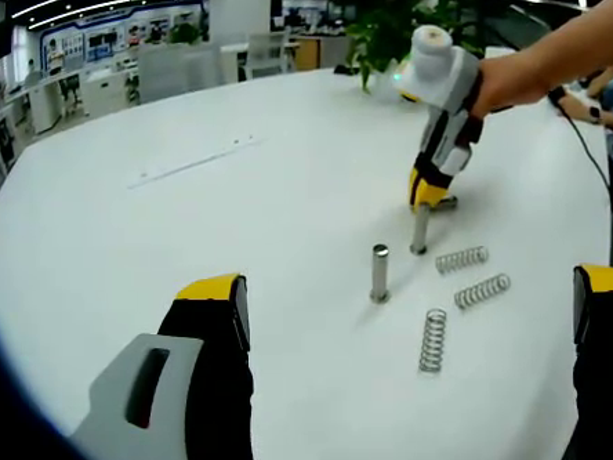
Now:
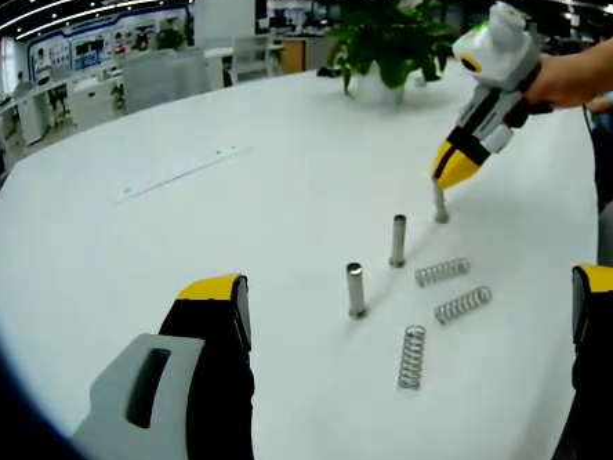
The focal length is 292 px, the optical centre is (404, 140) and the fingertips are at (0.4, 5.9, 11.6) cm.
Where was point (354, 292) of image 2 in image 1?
[377, 274]
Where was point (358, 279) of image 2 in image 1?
[383, 261]
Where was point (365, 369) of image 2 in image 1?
[385, 353]
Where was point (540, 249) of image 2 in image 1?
[554, 241]
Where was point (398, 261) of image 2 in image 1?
[419, 248]
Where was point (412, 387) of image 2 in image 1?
[433, 370]
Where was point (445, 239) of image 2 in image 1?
[463, 229]
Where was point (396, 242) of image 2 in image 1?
[419, 228]
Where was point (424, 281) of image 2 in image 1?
[444, 268]
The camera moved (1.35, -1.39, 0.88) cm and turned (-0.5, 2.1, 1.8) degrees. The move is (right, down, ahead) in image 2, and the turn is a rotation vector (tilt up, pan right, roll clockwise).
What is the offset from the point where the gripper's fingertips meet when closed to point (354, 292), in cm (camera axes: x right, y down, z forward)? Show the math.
In image 1: (377, 274)
Lens distortion: too large to triangulate
Depth ≈ 19.9 cm
Right of the camera ≈ -3.9 cm
Down from the camera ≈ 11.5 cm
Offset = (right, down, depth) - fingertips = (-3.9, 11.5, 19.9) - (0.4, 5.9, 11.6) = (-4.3, 5.6, 8.3) cm
Would closing now pinch that exact spot? no
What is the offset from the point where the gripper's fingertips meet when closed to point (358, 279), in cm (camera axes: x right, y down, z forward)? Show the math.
In image 1: (383, 261)
Lens distortion: too large to triangulate
Depth ≈ 19.4 cm
Right of the camera ≈ -3.4 cm
Down from the camera ≈ 10.1 cm
Offset = (right, down, depth) - fingertips = (-3.4, 10.1, 19.4) - (0.4, 5.9, 11.6) = (-3.8, 4.2, 7.8) cm
Would closing now pinch that exact spot? no
